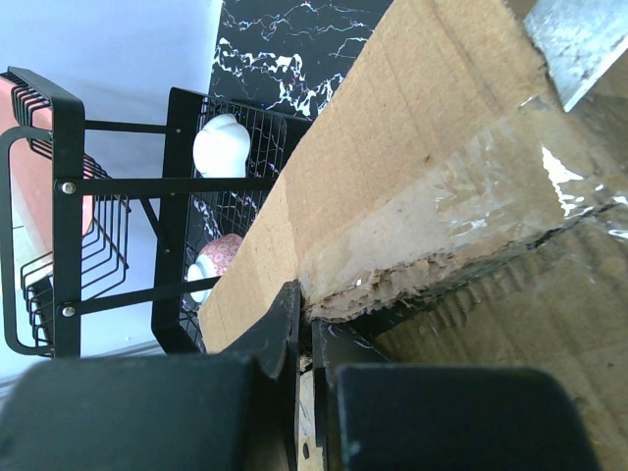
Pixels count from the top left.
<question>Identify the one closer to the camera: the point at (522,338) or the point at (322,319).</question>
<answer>the point at (522,338)</answer>
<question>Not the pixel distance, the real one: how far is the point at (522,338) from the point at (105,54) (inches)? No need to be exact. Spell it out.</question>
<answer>twenty-four inches</answer>
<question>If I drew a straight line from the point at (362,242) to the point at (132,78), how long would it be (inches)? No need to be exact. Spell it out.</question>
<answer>twenty-two inches</answer>
